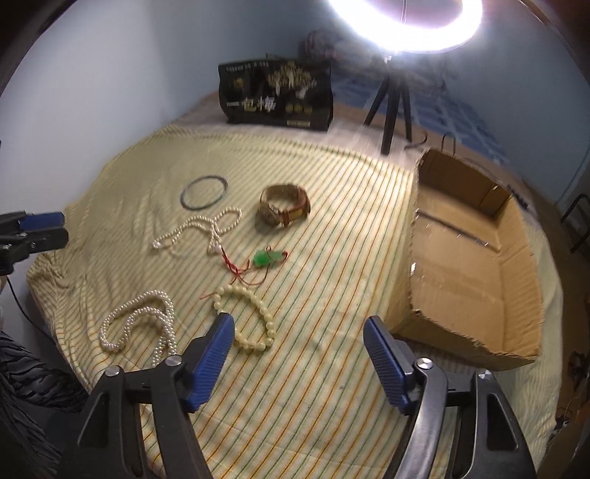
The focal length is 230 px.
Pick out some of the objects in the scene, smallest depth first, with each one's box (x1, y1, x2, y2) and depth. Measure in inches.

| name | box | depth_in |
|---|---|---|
| pearl necklace | [213, 284, 276, 352] | 7.0 |
| pearl necklace | [99, 290, 177, 367] | 7.0 |
| brown wristwatch | [258, 184, 310, 227] | 9.7 |
| pearl necklace | [152, 207, 242, 254] | 10.2 |
| black tripod | [364, 69, 412, 155] | 11.2 |
| black package | [218, 59, 333, 131] | 13.8 |

